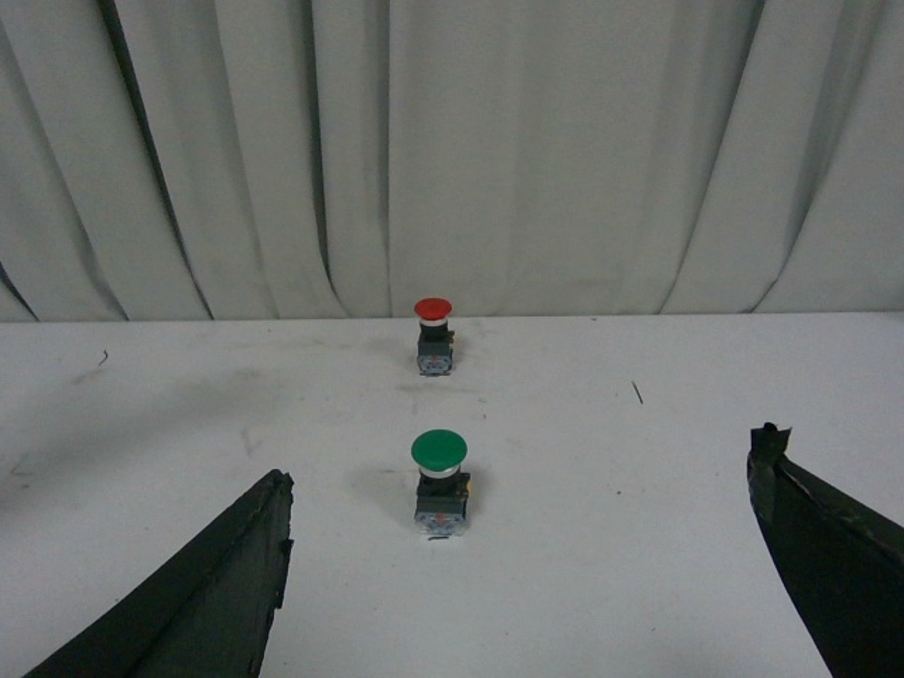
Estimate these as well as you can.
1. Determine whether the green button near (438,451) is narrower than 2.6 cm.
no
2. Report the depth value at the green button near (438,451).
The green button near (438,451) is at a depth of 38.3 cm.
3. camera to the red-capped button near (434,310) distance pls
The red-capped button near (434,310) lies at roughly 56.4 cm from the camera.
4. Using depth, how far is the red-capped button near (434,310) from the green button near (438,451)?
Measured point to point, the red-capped button near (434,310) and the green button near (438,451) are 21.1 cm apart.
